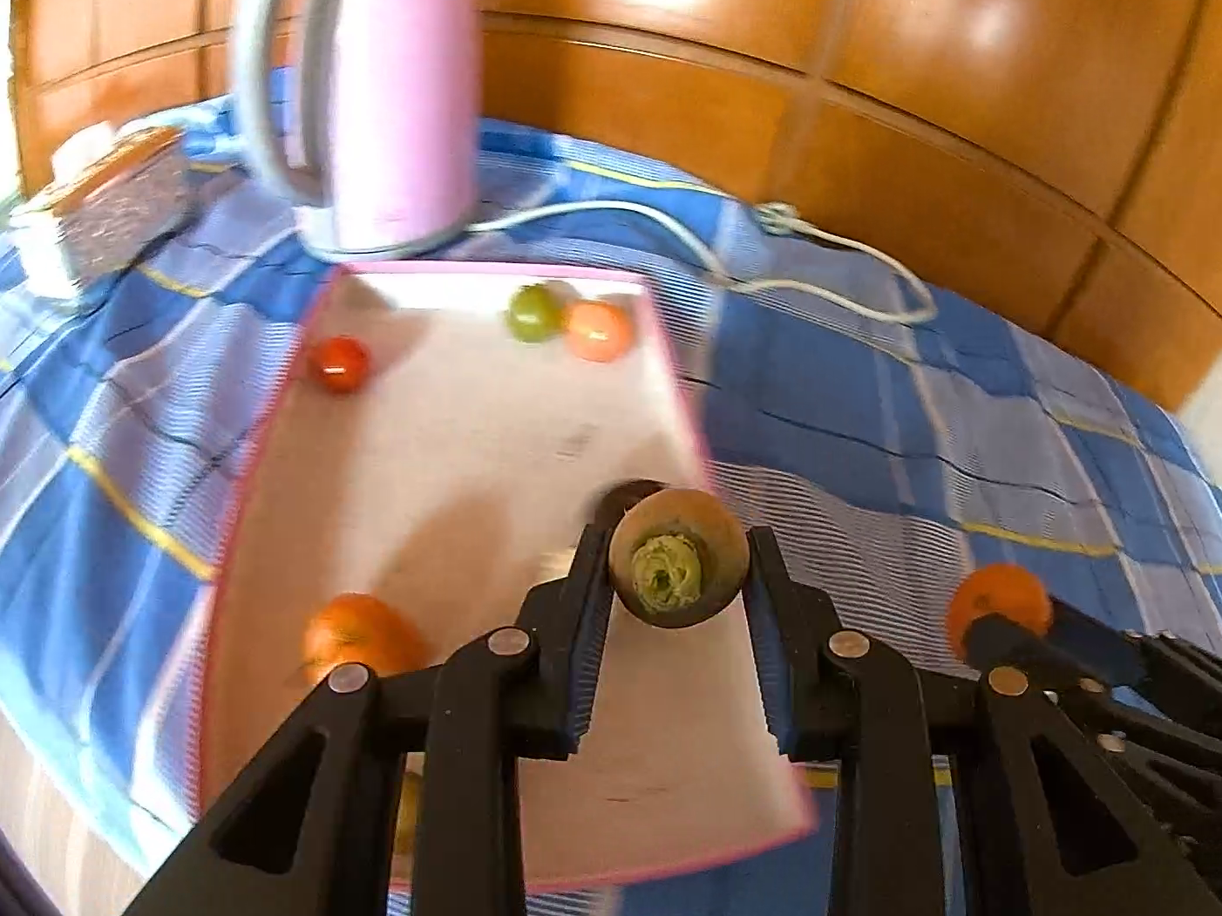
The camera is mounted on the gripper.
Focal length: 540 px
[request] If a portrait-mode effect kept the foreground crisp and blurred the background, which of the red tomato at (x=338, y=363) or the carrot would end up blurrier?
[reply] The red tomato
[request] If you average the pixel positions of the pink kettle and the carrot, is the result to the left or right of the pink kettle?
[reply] Right
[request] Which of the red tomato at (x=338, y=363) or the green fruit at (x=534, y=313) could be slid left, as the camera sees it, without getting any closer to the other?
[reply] The red tomato
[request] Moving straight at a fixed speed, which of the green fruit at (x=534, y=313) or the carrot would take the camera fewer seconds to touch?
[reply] The carrot
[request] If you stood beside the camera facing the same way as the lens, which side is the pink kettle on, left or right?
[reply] Left
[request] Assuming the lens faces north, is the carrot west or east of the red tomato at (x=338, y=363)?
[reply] East
